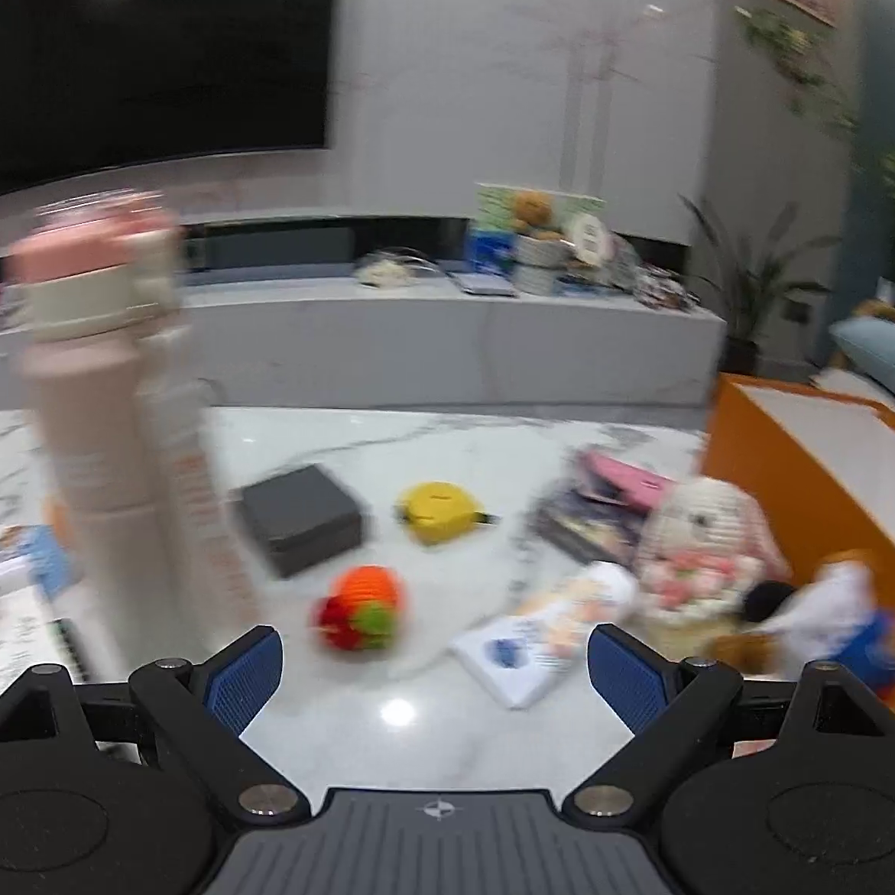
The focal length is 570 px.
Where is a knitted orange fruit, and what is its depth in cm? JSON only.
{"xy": [361, 598], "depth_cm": 29.8}
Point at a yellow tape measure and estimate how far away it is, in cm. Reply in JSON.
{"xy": [437, 510], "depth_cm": 40.1}
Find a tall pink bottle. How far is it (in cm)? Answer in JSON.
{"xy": [116, 461], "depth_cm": 18.8}
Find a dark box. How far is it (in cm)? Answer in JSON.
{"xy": [299, 518], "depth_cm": 36.2}
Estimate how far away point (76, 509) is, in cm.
19.3
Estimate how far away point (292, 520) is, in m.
0.359
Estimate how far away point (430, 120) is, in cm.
126.7
